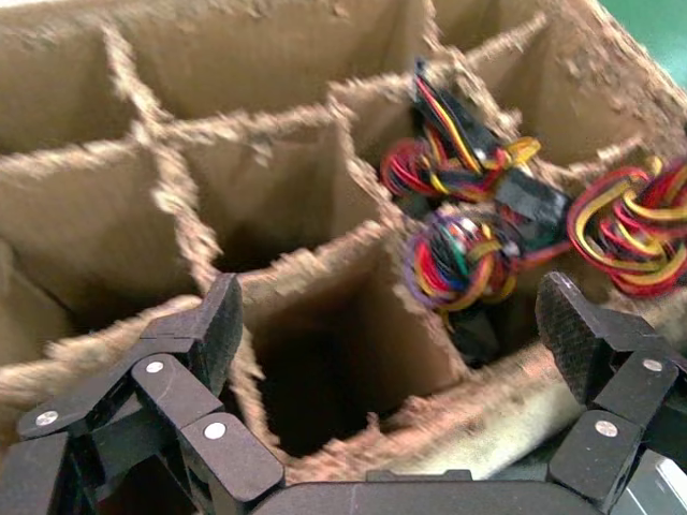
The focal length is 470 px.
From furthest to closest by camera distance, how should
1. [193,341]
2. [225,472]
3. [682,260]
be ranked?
1. [682,260]
2. [193,341]
3. [225,472]

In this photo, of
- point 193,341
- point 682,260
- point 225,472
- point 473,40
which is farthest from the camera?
point 473,40

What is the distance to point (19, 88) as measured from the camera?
0.232m

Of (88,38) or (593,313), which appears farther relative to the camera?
(88,38)

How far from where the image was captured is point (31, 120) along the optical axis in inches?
9.70

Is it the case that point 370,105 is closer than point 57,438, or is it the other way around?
point 57,438

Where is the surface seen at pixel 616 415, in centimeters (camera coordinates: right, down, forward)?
(4.8, 2.8, 8.1)

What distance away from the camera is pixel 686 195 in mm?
194

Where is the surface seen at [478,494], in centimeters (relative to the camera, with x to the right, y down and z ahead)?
(1.9, 3.3, 6.4)

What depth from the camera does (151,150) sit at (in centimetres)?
21.8

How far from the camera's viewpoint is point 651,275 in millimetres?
207

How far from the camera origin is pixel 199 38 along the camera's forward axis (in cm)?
24.6

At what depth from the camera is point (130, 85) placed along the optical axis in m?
0.223

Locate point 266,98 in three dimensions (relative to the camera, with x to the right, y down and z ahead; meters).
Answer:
(-0.047, -0.099, 0.293)

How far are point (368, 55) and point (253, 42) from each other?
75 millimetres

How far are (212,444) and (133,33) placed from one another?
22.3cm

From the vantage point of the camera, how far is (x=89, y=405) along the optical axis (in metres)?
0.091

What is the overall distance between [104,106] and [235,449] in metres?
0.236

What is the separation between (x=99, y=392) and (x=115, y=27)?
7.81 inches

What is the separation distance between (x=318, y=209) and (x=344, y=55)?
0.317ft

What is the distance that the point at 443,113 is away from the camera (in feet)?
0.846

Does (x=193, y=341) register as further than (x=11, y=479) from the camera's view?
Yes

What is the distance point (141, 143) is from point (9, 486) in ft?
0.567
